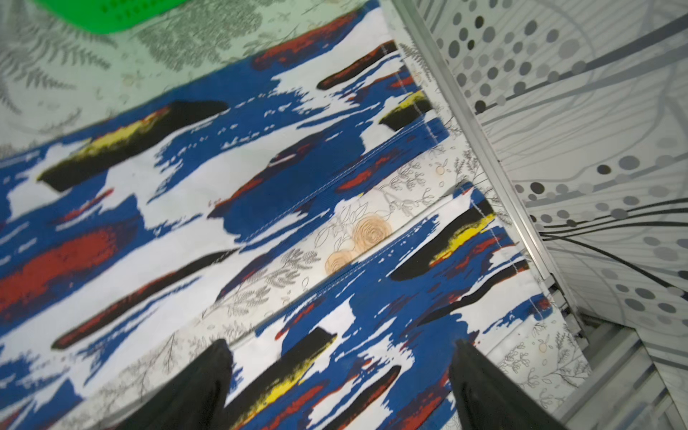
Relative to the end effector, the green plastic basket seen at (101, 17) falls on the left.
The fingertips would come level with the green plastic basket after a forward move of 17.3 centimetres.
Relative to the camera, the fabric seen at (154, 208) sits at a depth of 20.4 centimetres.
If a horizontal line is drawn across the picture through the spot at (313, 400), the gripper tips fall above it.
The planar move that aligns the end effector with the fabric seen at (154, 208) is 16.0 centimetres left and 0.1 centimetres up.
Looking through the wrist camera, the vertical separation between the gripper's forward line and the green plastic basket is 13.4 centimetres up.
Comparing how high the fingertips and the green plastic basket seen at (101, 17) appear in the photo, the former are lower.
